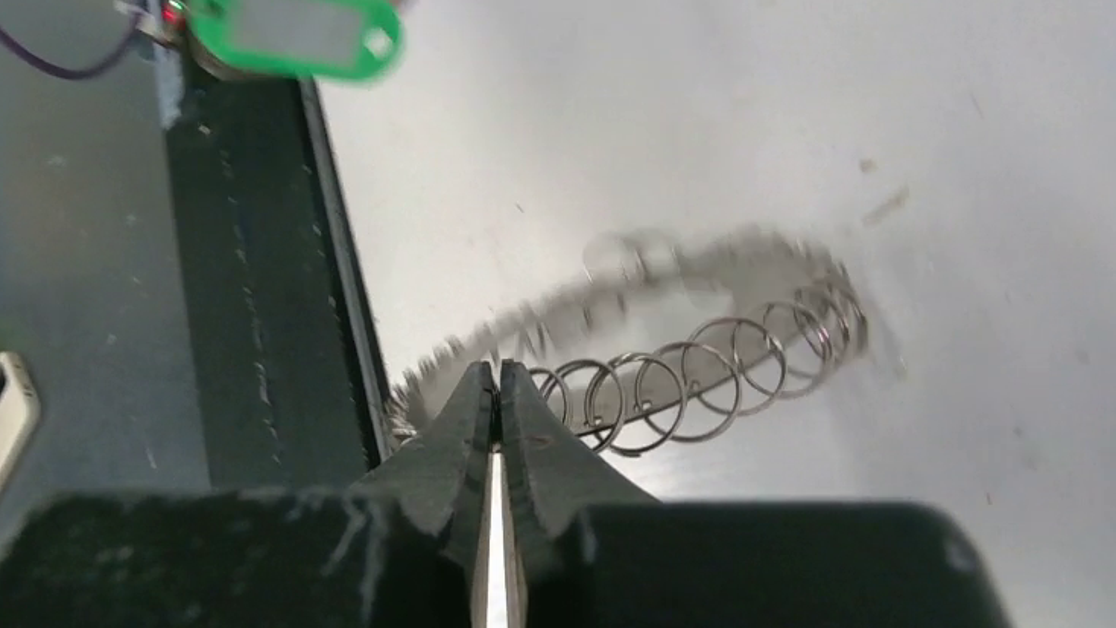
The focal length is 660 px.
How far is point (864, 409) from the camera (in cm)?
22.2
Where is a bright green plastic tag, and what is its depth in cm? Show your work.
Pixel: (285, 25)
Edge pixels: (188, 12), (401, 25)
Size in pixels = sqrt((401 - 188)^2 + (25 - 12)^2) = 213 px
Actual size: about 4.9 cm
Distance from the camera = focal length * actual size / size in pixels = 660 * 4.9 / 213 = 15.2 cm
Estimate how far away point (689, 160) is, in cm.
26.3
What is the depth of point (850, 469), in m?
0.222
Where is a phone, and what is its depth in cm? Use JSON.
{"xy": [2, 414], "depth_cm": 54.4}
